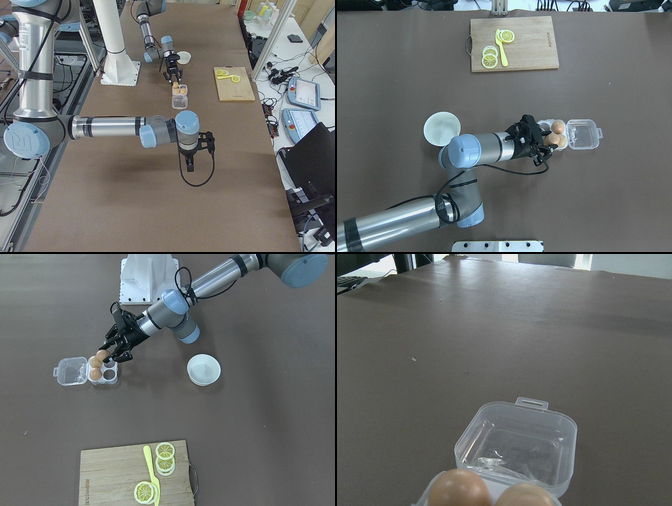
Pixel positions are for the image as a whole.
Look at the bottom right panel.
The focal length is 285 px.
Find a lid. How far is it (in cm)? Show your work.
Pixel: (521, 441)
Edges: (465, 430), (574, 457)
Apparent span = sqrt((574 - 465)**2 + (457 - 430)**2) = 112 px
Physical span ~ 10.5 cm
Depth = focal length * physical span / apparent span = 285 * 10.5 / 112 = 26.7 cm
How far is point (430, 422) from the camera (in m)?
0.318
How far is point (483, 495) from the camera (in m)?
0.185
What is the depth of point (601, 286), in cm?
81.7
